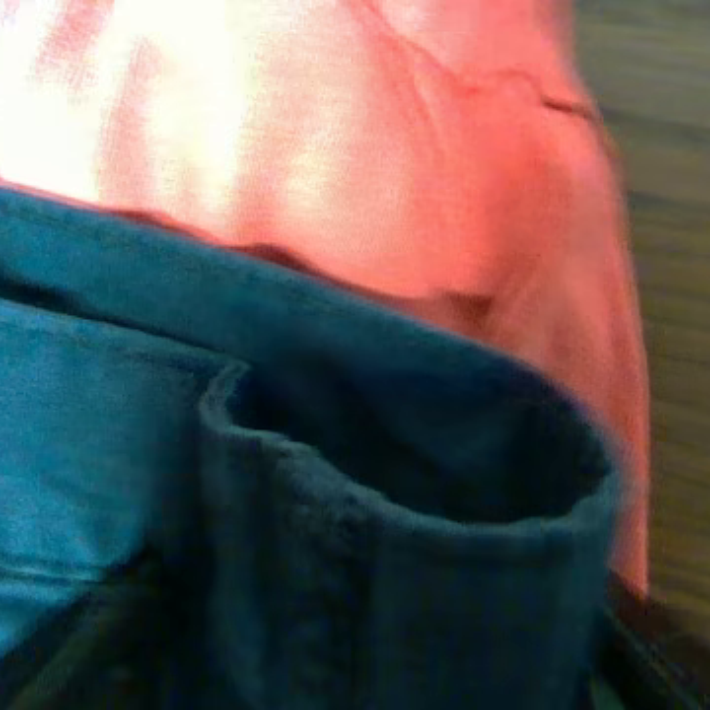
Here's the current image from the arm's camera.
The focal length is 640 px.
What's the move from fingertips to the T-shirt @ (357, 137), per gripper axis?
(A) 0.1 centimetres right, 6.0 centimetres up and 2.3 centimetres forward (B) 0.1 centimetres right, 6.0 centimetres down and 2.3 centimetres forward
A
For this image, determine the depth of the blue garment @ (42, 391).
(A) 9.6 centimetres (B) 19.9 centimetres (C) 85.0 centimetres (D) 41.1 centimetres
A
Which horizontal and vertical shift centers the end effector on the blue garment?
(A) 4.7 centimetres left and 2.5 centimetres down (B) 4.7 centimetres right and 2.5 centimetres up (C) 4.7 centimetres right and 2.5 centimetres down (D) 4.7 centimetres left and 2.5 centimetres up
D
